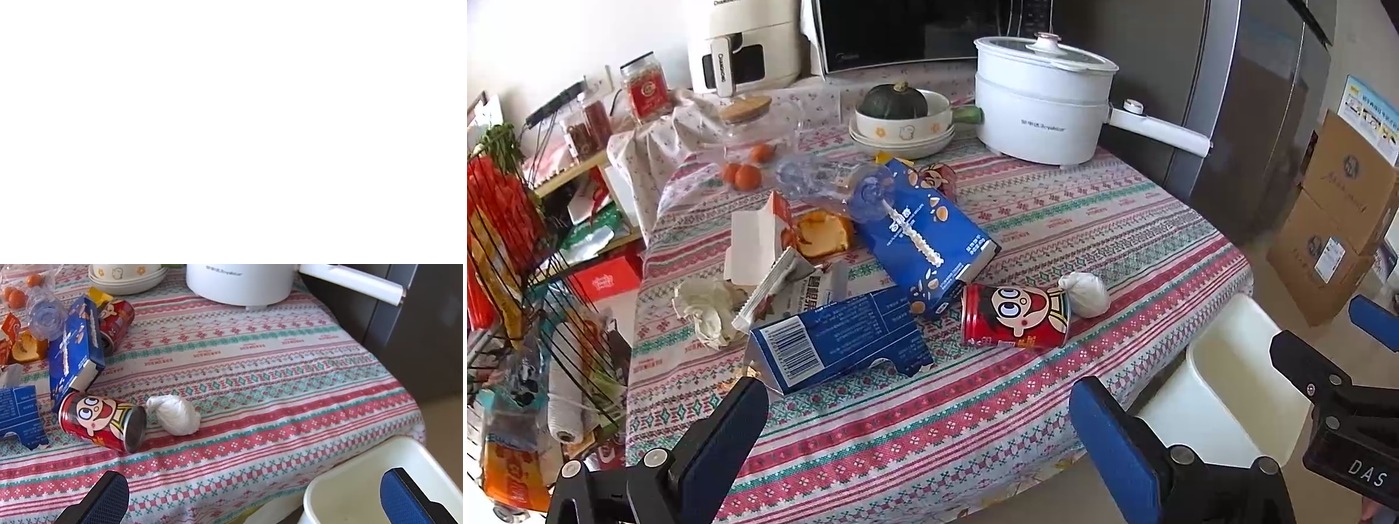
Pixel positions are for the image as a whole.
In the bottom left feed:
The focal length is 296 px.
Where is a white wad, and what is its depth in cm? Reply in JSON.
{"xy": [175, 415], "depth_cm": 29.1}
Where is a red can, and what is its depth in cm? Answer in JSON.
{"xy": [103, 422], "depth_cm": 25.1}
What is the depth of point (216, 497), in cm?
26.9
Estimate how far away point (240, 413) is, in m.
0.343
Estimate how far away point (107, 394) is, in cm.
33.7
